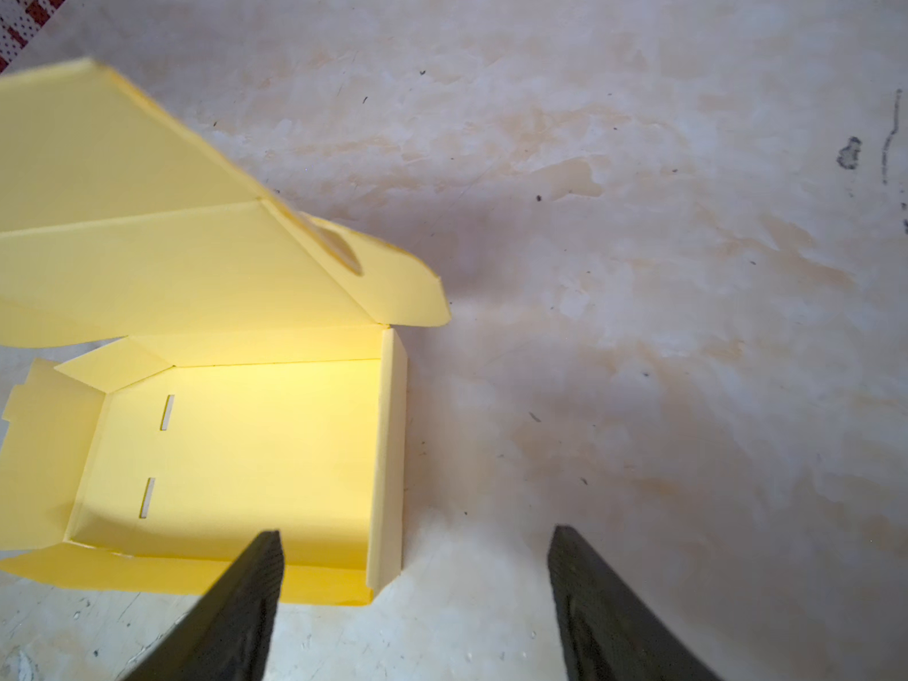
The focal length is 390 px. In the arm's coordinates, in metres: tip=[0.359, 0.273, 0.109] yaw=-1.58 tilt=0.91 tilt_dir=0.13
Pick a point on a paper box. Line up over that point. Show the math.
Paper box: pixel (57, 220)
Going straight down, the gripper lands at: (444, 544)
Gap right in the image ≈ -0.080 m
Gap up in the image ≈ 0.068 m
Image right, in the arm's axes = (cos(yaw), sin(yaw)) = (cos(-1.58), sin(-1.58)) = (-0.009, -1.000)
Image up, in the arm's axes = (-sin(yaw), cos(yaw)) = (1.000, -0.009)
Move = gap right · image right + gap up · image up = -0.080 · (-0.009, -1.000) + 0.068 · (1.000, -0.009) = (0.069, 0.079) m
New position = tip + move = (0.359, 0.273) + (0.069, 0.079) = (0.428, 0.352) m
Length of the move = √(0.069² + 0.079²) = 0.105 m
Lined up already (within 0.02 m)? 0.105 ≥ 0.02, so no
